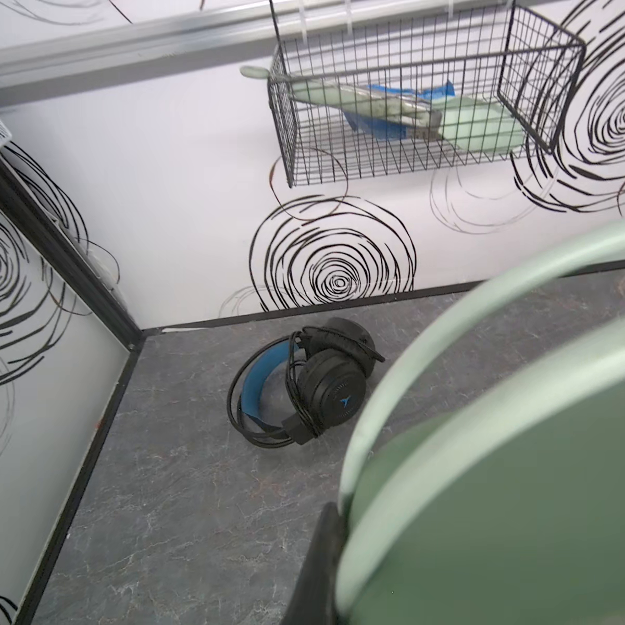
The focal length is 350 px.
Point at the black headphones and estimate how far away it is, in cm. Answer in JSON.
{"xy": [327, 391], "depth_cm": 45.0}
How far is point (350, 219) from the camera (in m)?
0.60
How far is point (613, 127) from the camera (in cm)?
51.5
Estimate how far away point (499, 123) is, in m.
0.33
